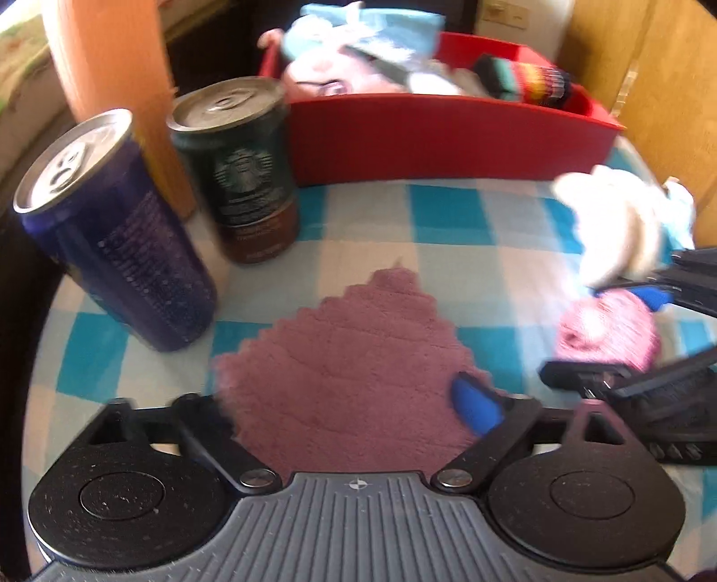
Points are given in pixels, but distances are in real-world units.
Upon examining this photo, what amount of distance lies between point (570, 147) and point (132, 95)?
11.54 inches

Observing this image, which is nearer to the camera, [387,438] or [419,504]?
[419,504]

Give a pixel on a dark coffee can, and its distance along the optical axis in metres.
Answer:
(247, 179), 0.134 metres

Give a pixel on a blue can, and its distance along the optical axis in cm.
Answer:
[112, 233], 8.6 cm

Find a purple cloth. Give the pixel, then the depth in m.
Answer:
[350,340], 0.145 m

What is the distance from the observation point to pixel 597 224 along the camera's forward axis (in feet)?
0.495

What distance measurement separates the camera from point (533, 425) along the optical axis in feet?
0.256

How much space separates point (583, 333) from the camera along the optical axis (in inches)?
5.25

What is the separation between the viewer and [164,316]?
5.13 inches

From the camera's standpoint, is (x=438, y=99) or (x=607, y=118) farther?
(x=607, y=118)

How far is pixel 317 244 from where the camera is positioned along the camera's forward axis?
19.9cm

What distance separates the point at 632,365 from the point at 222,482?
15.9 centimetres

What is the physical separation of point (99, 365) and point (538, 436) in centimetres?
21.6

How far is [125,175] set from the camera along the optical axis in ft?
0.264

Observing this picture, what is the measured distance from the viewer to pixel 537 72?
199 mm

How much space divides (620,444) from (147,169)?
16.8cm

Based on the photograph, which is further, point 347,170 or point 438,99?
point 347,170

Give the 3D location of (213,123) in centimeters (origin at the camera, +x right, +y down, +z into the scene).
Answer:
(-5.9, -7.3, 11.4)

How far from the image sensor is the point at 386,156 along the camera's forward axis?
8.21 inches

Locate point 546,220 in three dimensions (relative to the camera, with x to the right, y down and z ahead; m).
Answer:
(0.141, -0.062, 0.217)

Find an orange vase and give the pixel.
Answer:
(112, 67)
